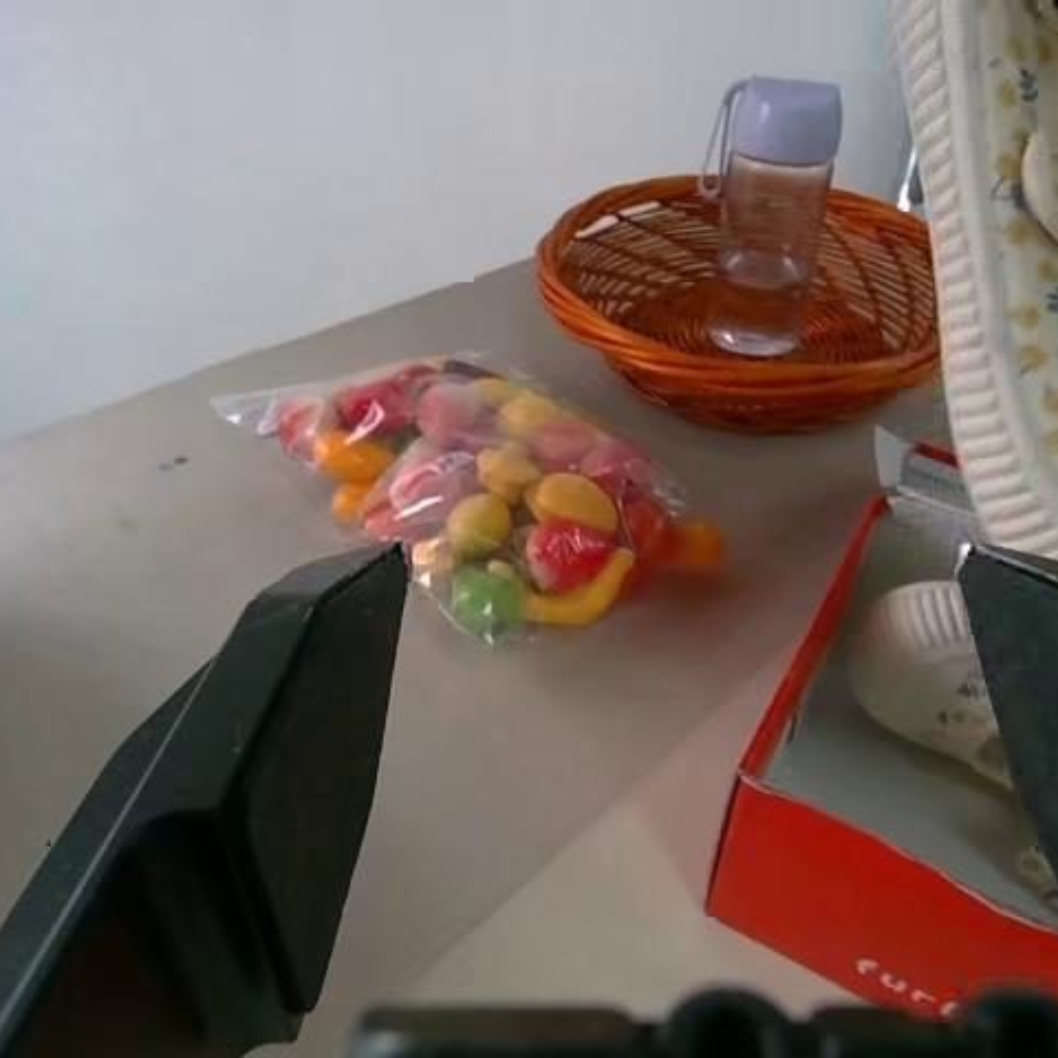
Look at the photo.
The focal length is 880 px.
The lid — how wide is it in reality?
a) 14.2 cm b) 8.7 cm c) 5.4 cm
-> c
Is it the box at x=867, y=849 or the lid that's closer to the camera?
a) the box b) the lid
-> a
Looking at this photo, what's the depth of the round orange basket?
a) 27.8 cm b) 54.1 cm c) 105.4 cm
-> b
